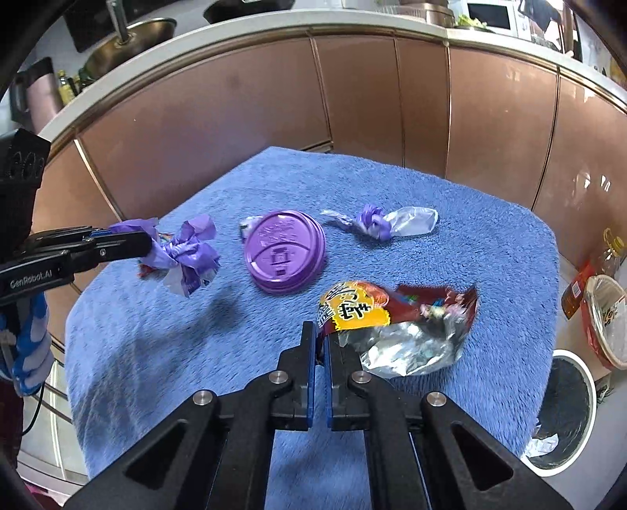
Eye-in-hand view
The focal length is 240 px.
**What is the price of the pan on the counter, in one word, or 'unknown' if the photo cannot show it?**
Unknown

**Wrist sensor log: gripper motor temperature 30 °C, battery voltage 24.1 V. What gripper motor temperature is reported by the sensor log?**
30 °C

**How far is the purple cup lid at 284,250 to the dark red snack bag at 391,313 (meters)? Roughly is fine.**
Approx. 0.13 m

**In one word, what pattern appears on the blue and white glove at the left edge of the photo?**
Stripes

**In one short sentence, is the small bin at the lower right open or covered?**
The bin is open.

